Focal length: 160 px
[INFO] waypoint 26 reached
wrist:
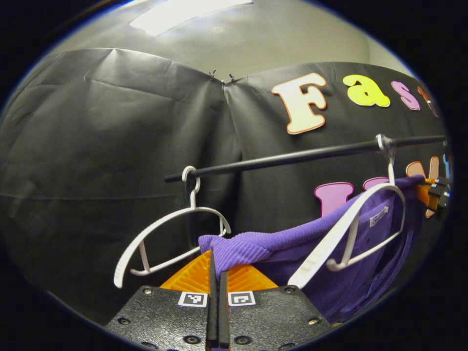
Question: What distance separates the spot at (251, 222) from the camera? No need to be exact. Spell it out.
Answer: Fifty-nine centimetres.

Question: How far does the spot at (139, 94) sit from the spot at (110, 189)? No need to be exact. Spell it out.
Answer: Thirty-five centimetres.

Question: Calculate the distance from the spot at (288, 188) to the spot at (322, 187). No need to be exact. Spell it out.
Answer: Thirteen centimetres.

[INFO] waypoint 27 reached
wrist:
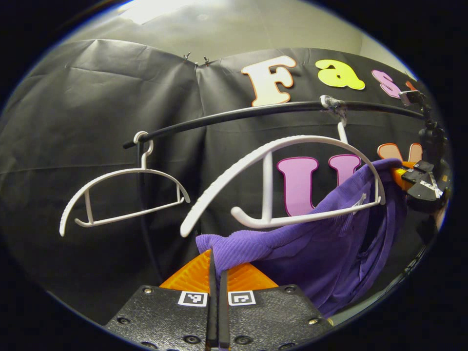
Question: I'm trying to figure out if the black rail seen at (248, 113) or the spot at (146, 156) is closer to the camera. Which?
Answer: The black rail seen at (248, 113).

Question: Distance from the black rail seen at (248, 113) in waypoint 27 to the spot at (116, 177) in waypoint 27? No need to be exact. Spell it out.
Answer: Thirty-six centimetres.

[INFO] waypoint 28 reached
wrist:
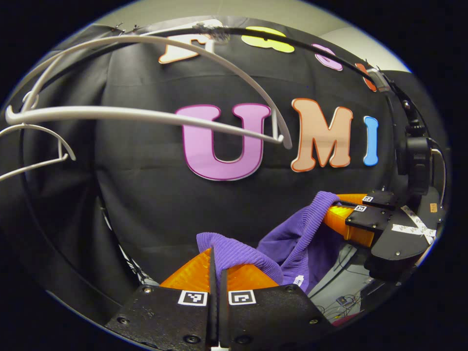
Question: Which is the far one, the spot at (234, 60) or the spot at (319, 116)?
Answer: The spot at (319, 116).

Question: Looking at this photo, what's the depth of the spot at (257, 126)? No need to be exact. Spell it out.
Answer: Forty-eight centimetres.

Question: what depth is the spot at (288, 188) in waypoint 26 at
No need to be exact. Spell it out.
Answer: Fifty-seven centimetres.

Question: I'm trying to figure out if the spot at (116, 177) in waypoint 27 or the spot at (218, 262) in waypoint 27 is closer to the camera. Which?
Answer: The spot at (218, 262) in waypoint 27.

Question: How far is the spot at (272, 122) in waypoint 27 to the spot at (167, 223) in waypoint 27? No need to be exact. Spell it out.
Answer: Fifty-six centimetres.

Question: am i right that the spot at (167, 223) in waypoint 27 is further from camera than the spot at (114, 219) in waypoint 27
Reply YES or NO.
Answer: YES.

